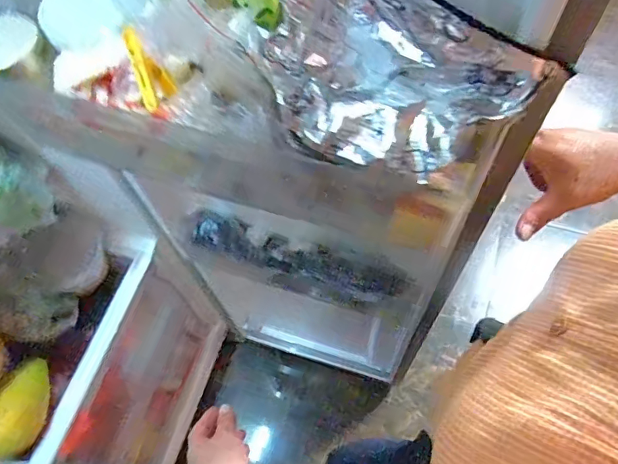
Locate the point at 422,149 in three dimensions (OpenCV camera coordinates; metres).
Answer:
(0.075, -0.052, 0.311)

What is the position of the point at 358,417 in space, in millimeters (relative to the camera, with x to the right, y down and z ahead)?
(148, 543, 1367)

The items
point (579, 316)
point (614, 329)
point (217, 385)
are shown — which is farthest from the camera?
point (217, 385)

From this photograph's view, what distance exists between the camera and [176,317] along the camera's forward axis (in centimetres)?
125.4

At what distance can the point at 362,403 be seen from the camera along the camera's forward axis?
137.3 cm

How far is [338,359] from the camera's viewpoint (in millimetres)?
1255

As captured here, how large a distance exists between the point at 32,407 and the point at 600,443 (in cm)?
85.7

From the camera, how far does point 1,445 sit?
0.752 metres

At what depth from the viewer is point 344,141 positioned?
13.10 inches

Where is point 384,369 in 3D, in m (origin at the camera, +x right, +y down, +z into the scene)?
(0.196, 0.351, 1.198)

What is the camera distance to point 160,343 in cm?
123.1

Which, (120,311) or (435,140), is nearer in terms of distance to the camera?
(435,140)

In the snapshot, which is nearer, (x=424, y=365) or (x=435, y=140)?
(x=435, y=140)

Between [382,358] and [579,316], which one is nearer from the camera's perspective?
[579,316]

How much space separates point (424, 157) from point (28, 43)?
1.038 feet

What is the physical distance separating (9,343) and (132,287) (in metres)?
0.223

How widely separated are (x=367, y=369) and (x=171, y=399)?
0.504 m

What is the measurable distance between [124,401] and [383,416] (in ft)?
2.271

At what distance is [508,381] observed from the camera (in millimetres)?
272

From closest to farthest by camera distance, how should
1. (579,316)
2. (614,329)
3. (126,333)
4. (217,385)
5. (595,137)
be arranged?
1. (614,329)
2. (579,316)
3. (595,137)
4. (126,333)
5. (217,385)

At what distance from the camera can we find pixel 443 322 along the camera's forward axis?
56.03 inches

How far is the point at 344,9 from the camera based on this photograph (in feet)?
1.071

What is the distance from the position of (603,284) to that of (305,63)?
0.241 metres
